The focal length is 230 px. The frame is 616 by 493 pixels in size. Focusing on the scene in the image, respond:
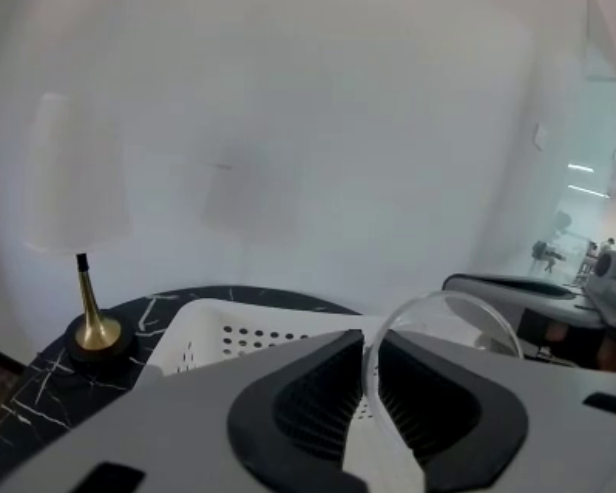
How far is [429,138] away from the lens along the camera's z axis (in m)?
0.538

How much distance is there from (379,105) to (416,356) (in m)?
0.580

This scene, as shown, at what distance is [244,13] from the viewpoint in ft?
1.226

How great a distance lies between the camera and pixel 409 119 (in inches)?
20.16

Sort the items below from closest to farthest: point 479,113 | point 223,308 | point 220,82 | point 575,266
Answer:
point 223,308, point 220,82, point 479,113, point 575,266

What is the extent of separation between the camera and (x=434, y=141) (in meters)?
0.543

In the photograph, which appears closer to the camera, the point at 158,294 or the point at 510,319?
the point at 510,319

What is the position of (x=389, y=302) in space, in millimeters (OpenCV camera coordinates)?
(268, 194, 750)

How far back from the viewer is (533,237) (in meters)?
0.760

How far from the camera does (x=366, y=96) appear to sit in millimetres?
479

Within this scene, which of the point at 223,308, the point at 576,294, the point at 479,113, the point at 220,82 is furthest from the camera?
the point at 479,113

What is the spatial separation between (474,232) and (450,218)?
0.485ft

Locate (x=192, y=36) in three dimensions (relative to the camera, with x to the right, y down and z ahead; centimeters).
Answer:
(-28.2, -43.4, 38.5)

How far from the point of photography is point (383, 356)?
0.099 meters

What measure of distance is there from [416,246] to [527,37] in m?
0.904

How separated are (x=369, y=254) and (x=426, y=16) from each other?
702mm

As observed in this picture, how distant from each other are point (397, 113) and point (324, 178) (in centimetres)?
25.6

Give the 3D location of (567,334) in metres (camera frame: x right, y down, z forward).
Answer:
(0.139, 0.057, 0.078)

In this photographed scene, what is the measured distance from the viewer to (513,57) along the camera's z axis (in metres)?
0.430

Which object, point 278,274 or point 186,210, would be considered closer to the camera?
point 186,210

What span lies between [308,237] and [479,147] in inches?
23.95

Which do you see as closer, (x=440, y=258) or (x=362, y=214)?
(x=362, y=214)

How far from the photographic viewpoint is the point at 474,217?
0.666 metres
